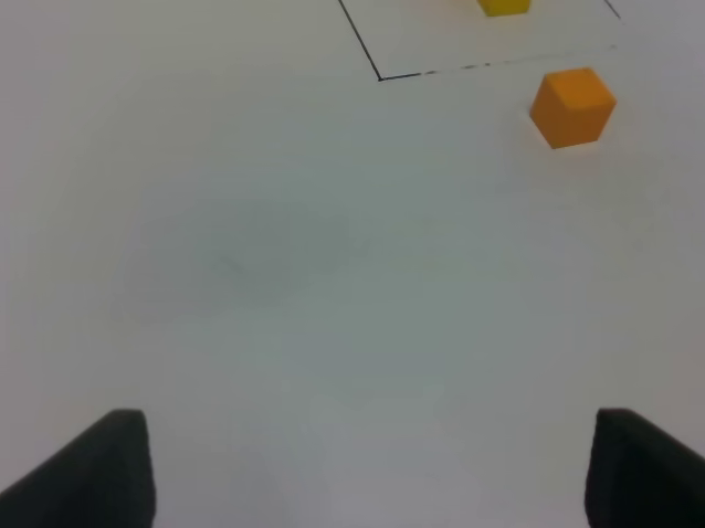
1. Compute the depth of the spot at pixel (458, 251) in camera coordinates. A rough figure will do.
~17 in
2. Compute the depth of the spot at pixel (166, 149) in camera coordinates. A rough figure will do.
~19 in
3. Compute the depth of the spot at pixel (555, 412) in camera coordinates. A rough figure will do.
~15 in
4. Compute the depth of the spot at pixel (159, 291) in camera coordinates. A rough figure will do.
~16 in
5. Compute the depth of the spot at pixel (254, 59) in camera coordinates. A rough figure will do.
~21 in
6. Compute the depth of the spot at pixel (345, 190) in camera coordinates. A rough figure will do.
~18 in
